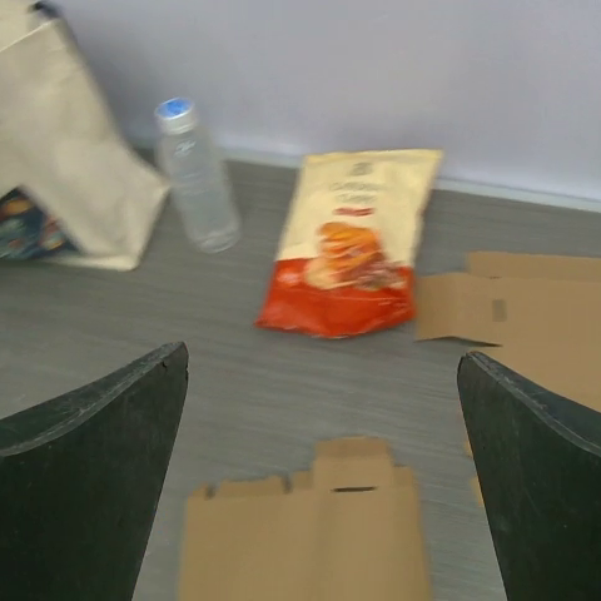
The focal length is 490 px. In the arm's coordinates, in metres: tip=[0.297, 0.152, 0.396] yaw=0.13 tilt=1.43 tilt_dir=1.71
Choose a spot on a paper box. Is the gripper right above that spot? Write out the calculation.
Paper box: at (334, 532)
Spot straight below the gripper: (348, 525)
Gap right in the picture ≈ -0.013 m
Gap up in the picture ≈ -0.006 m
Picture right, in the arm's axes = (cos(yaw), sin(yaw)) = (cos(0.13), sin(0.13)) = (0.992, 0.130)
Picture up, in the arm's axes = (-sin(yaw), cos(yaw)) = (-0.130, 0.992)
Move = gap right * picture right + gap up * picture up = -0.013 * (0.992, 0.130) + (-0.006) * (-0.130, 0.992) = (-0.012, -0.008) m
New position = tip + move = (0.297, 0.152) + (-0.012, -0.008) = (0.285, 0.144) m
Distance to move = sqrt((-0.012)^2 + (-0.008)^2) = 0.014 m
Lined up (within 0.02 m)? 0.014 < 0.02, so yes
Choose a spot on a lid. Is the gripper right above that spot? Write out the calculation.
Lid: at (175, 115)
Spot straight below the gripper: (348, 525)
Gap right in the picture ≈ -0.161 m
Gap up in the picture ≈ 0.344 m
Picture right, in the arm's axes = (cos(yaw), sin(yaw)) = (cos(0.13), sin(0.13)) = (0.992, 0.130)
Picture up, in the arm's axes = (-sin(yaw), cos(yaw)) = (-0.130, 0.992)
Move = gap right * picture right + gap up * picture up = -0.161 * (0.992, 0.130) + 0.344 * (-0.130, 0.992) = (-0.204, 0.320) m
New position = tip + move = (0.297, 0.152) + (-0.204, 0.320) = (0.093, 0.472) m
Distance to move = sqrt((-0.204)^2 + 0.320^2) = 0.379 m
Lined up (within 0.02 m)? 0.379 >= 0.02, so no
